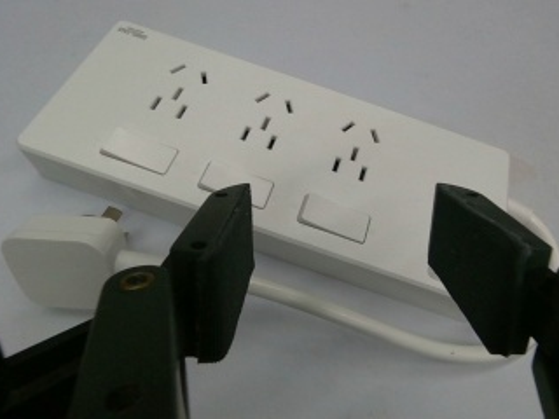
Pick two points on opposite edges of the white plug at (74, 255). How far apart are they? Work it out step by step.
True span ≈ 4.3 cm
Edges: (25, 290), (117, 225)
Apparent span = √((117 − 25)² + (290 − 225)²) = 113 px
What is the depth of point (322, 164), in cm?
17.2
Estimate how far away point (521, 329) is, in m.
0.078
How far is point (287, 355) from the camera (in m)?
0.158
